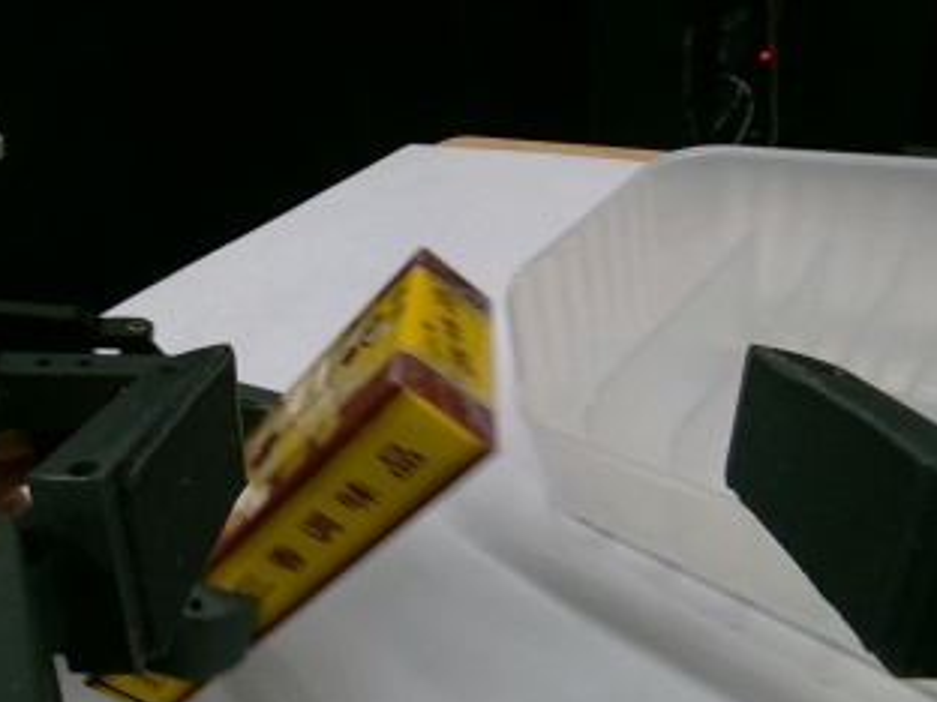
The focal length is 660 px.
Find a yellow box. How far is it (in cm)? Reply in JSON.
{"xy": [379, 430], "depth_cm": 11.0}
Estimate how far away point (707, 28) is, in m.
1.715
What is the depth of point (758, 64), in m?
1.793
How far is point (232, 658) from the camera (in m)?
0.136
